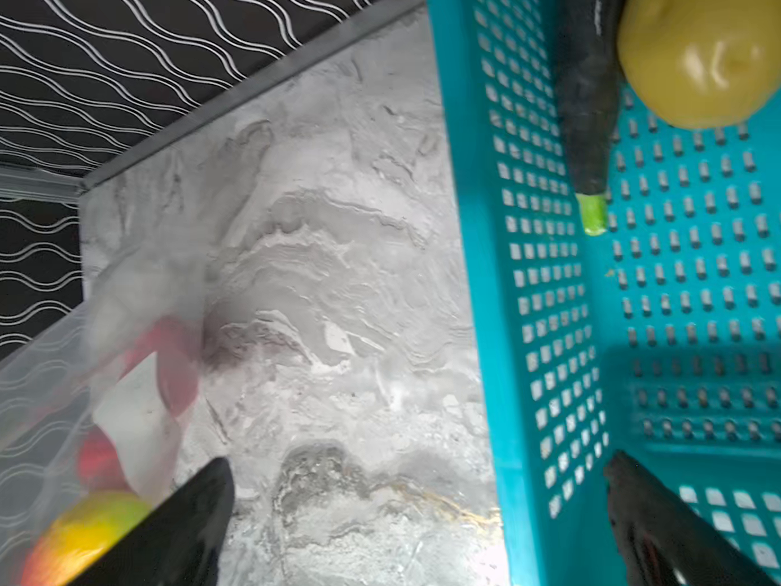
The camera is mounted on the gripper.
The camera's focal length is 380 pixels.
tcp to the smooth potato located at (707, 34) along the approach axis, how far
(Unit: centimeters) 11.2 cm
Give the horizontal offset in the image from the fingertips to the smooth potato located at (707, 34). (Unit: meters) right by 0.118 m
